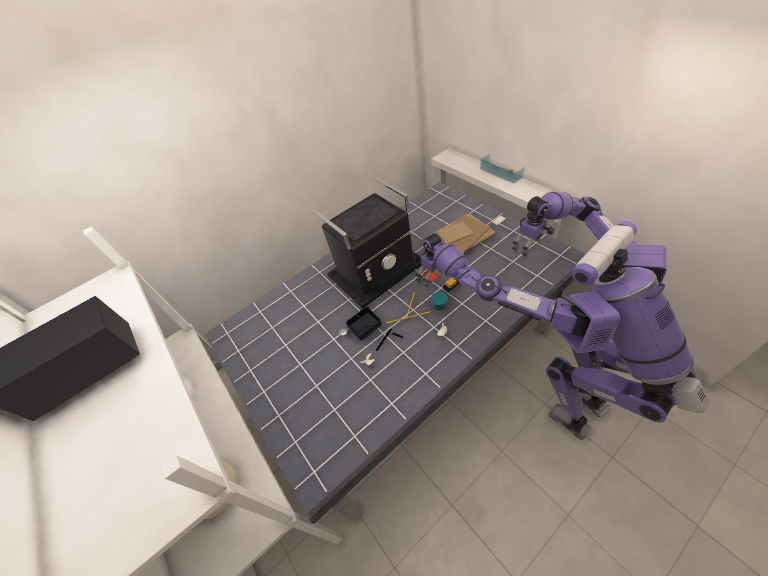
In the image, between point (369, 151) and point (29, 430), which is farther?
point (369, 151)

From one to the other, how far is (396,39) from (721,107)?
65.91 inches

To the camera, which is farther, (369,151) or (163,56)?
(369,151)

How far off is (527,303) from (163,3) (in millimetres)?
1895

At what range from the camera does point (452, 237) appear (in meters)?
2.049

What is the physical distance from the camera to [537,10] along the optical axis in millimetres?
1611

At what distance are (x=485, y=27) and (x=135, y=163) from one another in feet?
6.155

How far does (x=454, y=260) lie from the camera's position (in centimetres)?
151.5

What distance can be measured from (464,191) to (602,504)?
83.04 inches

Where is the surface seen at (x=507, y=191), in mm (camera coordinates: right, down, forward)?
(752, -588, 2144)

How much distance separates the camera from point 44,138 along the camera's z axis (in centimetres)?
141.0

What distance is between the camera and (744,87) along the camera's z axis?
1.242 metres

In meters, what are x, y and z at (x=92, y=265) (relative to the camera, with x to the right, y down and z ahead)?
(-1.453, -0.112, 1.756)

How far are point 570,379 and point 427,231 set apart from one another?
1.123m

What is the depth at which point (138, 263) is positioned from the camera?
1.889 metres

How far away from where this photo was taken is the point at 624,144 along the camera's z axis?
164.7 centimetres

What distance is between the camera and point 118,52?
141.3cm

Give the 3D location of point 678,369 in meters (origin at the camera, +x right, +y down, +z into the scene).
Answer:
(1.096, 0.303, 1.310)

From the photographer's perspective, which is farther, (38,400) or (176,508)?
(38,400)

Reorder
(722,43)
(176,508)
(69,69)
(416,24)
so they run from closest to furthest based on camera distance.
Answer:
(176,508) < (722,43) < (69,69) < (416,24)

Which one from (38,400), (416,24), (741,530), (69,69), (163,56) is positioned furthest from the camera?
(416,24)

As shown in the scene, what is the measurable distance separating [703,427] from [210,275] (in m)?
2.952

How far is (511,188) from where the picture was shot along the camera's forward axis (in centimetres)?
215.7
